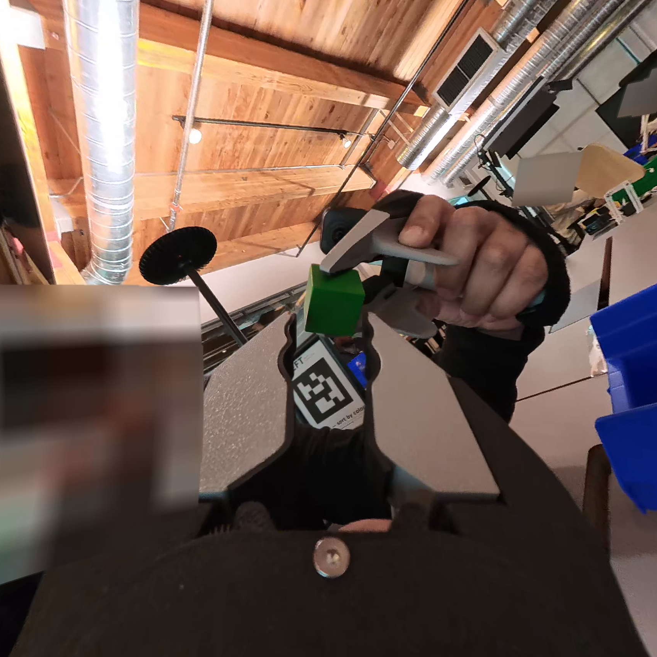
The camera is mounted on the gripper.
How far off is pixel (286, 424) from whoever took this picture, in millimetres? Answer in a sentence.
Pixel (286, 424) lies at roughly 77 mm from the camera.

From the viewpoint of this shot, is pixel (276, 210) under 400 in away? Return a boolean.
true

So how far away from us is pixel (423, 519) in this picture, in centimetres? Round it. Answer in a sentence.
The camera sees pixel (423, 519) at a depth of 6 cm.

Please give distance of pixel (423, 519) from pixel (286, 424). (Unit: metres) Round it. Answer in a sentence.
distance from pixel (423, 519) to pixel (286, 424) is roughly 0.04 m

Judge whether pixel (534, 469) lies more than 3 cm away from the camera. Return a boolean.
true

